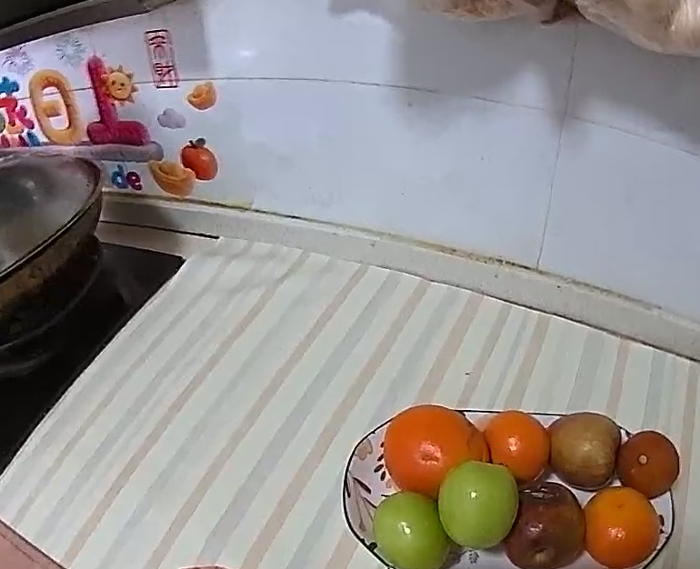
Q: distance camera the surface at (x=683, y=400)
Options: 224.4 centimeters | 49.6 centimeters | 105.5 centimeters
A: 49.6 centimeters
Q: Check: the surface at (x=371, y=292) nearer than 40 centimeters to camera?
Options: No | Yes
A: No
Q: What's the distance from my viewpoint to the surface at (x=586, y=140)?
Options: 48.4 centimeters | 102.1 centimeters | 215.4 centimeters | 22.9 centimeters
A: 48.4 centimeters
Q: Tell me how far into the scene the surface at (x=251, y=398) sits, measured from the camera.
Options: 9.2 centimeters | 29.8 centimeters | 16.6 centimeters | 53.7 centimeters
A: 53.7 centimeters
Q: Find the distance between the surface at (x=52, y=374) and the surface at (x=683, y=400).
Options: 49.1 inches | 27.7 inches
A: 27.7 inches
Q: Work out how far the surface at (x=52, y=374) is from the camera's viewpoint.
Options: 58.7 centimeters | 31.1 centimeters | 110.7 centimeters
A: 58.7 centimeters
